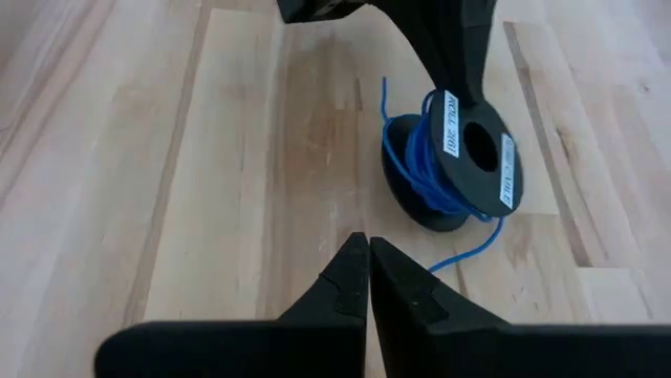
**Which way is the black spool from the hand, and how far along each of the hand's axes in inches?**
Right: 2.1 inches; up: 0.3 inches; forward: 2.3 inches.

